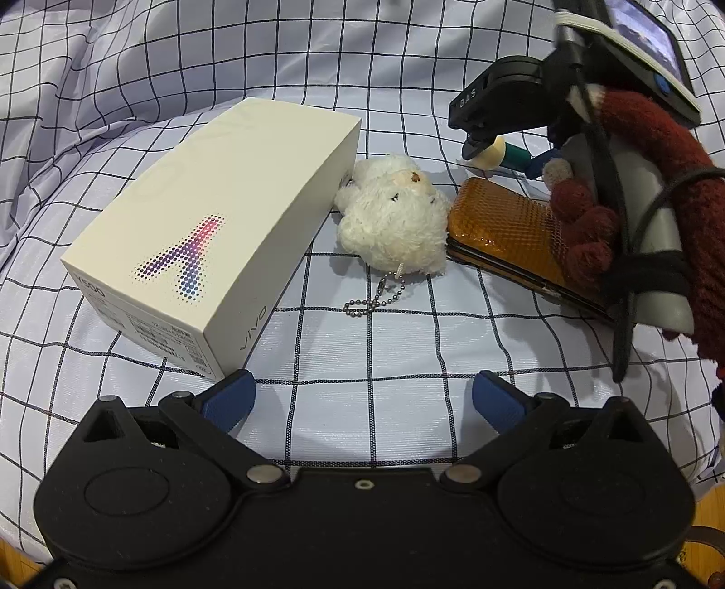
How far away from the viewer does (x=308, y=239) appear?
0.187m

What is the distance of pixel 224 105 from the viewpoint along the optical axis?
11.92 inches

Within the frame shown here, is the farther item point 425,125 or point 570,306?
point 425,125

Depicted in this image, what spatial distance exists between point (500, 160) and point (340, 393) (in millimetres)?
230

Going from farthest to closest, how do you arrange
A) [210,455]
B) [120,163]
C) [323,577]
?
[120,163]
[210,455]
[323,577]

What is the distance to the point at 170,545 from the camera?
0.116 feet

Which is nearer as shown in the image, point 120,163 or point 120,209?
point 120,209

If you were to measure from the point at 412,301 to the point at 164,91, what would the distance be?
1.089 ft

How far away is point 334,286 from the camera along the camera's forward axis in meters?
0.183

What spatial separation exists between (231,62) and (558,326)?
37.4 cm

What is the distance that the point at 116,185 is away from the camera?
216 millimetres

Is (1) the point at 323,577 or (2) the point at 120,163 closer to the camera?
(1) the point at 323,577

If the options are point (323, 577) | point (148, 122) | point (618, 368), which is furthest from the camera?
point (148, 122)

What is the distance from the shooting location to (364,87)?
0.319 meters

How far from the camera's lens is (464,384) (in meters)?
0.147

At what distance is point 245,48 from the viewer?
0.263 metres

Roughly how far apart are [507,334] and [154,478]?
0.168m

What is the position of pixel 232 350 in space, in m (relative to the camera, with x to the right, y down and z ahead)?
(-0.055, 0.023, 0.131)

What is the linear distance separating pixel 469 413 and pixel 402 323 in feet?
0.190

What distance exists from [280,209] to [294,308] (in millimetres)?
54

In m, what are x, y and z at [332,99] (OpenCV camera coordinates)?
(-0.036, -0.209, 0.316)

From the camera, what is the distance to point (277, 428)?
13.1cm

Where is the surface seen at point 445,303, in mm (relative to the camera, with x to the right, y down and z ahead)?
(44, 5, 182)
